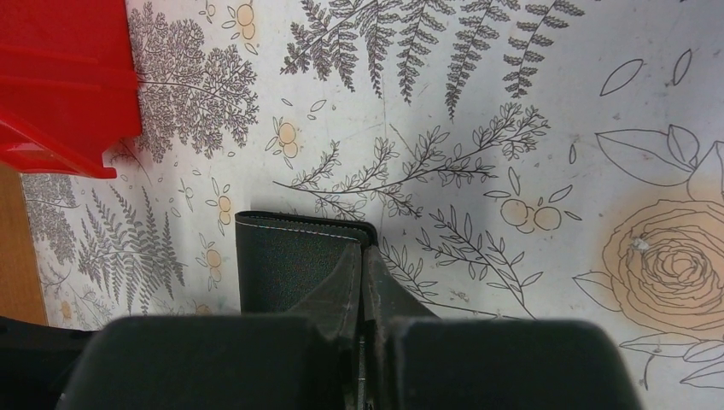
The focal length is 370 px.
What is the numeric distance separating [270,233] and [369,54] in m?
0.089

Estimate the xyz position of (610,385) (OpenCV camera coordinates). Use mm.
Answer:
(20, 15, 30)

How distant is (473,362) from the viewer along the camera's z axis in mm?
31

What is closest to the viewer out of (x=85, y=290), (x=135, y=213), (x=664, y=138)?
(x=664, y=138)

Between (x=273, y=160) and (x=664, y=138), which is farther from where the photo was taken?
(x=273, y=160)

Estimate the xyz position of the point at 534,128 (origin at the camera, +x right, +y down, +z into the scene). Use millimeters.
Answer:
(55, -26, 119)

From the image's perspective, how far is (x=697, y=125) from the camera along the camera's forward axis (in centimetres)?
9.8

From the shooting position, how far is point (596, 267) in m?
0.116

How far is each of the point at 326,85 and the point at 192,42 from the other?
0.302 ft

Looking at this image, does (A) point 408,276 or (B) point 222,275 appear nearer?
(A) point 408,276

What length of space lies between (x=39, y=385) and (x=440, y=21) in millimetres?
244

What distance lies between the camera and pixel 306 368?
3.5 centimetres

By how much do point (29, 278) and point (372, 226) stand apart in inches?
15.88

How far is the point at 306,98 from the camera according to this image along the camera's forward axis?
0.534ft

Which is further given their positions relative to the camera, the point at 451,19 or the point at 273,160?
the point at 273,160

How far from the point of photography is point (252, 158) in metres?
0.186

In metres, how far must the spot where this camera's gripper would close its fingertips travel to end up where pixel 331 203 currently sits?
0.030

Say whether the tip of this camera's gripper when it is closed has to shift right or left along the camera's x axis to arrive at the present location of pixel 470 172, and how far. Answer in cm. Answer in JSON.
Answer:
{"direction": "right", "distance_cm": 3.8}

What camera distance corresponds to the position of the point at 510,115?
4.79 inches

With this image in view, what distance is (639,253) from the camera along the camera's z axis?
0.360 ft

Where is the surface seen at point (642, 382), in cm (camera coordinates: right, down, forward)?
(8.7, 5.5, 11.5)

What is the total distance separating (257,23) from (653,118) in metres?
0.159

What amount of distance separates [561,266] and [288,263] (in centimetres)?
11.0

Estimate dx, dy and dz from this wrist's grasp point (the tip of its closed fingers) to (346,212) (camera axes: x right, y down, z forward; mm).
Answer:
(-8, -17, 13)

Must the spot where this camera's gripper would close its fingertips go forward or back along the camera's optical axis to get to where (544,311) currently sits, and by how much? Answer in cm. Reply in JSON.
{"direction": "back", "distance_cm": 2.3}

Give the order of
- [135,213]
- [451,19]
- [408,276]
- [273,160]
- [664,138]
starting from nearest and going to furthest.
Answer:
[664,138]
[451,19]
[408,276]
[273,160]
[135,213]

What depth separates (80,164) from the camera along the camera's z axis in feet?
0.650
